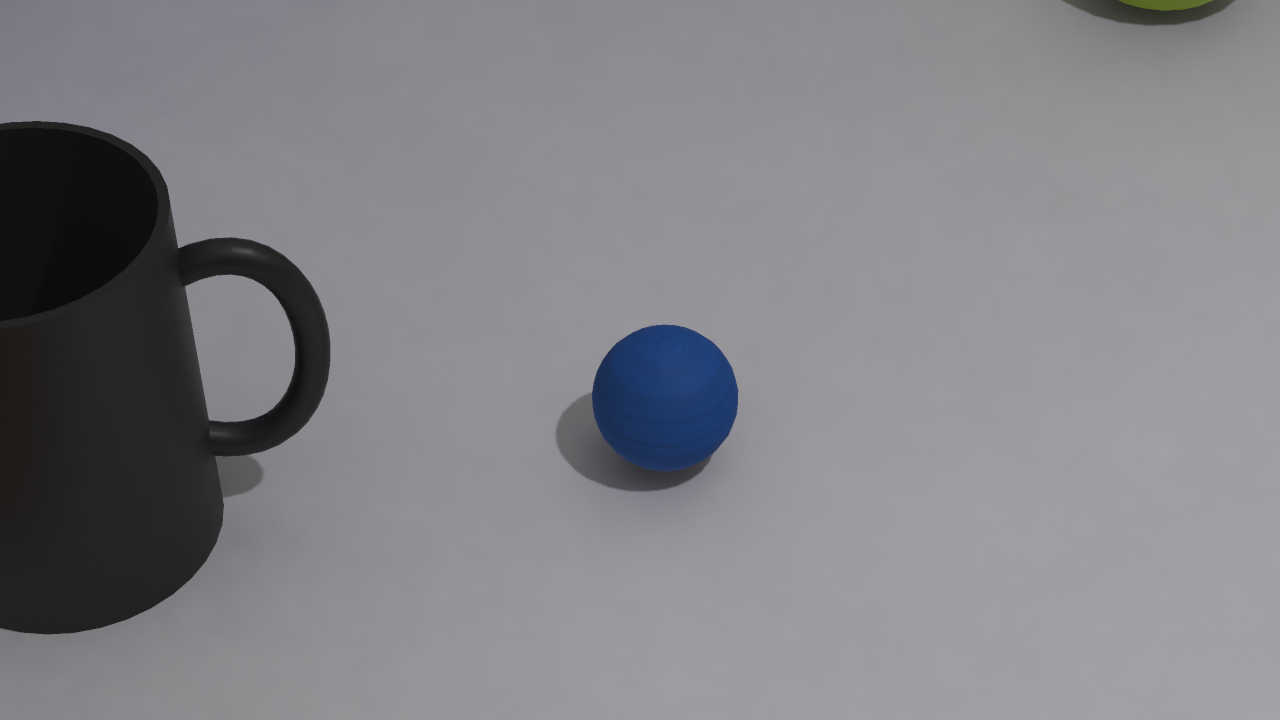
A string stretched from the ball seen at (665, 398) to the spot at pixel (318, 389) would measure 98 millimetres.
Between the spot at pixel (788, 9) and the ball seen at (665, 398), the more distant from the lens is the spot at pixel (788, 9).
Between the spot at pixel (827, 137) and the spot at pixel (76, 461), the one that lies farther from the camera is the spot at pixel (827, 137).
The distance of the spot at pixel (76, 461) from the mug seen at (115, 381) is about 25 millimetres.
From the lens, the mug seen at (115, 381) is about 631 millimetres away.
